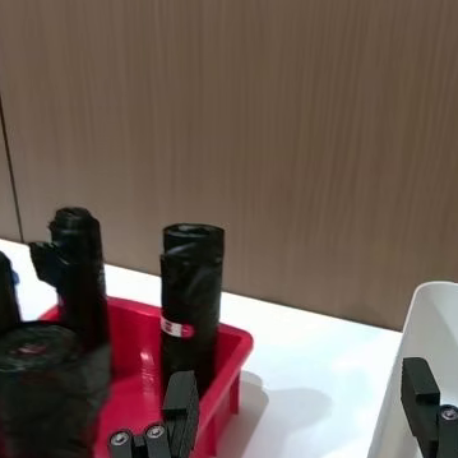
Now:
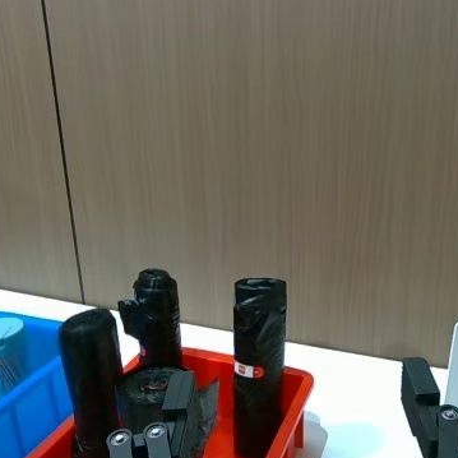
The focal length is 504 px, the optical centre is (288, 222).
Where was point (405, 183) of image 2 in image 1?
[374, 125]
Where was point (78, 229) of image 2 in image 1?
[14, 161]
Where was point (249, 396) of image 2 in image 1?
[176, 356]
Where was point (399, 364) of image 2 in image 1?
[357, 325]
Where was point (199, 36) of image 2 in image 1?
out of view
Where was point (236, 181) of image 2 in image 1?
[187, 115]
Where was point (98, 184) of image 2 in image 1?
[35, 111]
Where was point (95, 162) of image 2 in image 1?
[31, 85]
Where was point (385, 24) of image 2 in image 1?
out of view
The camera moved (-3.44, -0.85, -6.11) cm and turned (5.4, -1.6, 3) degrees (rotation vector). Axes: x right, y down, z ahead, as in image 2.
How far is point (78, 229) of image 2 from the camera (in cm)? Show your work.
Match in image 1: (14, 161)
Lens distortion: small
Without the rotation = (14, 161) rotated by (-5.4, 1.6, -3) degrees = (32, 223)
Shift in x = 32 - 78 = -46 px
Pixels from centre = 32 - 288 = -256 px
Depth = (focal length × move right - pixels from centre × move ahead) / shift = (504 × (-3.44) - (-256) × (-6.11)) / (-46) = (-1733.76 - 1564.16) / (-46) = -3297.92 / (-46) = 71.7 cm
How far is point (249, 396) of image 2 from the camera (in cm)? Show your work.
Match in image 1: (176, 356)
Lens distortion: small
Without the rotation = (176, 356) rotated by (-5.4, 1.6, -3) degrees = (196, 413)
Shift in x = 196 - 249 = -53 px
Pixels from centre = 196 - 288 = -92 px
Depth = (focal length × move right - pixels from centre × move ahead) / shift = (504 × (-3.44) - (-92) × (-6.11)) / (-53) = (-1733.76 - 562.12) / (-53) = -2295.88 / (-53) = 43.3 cm
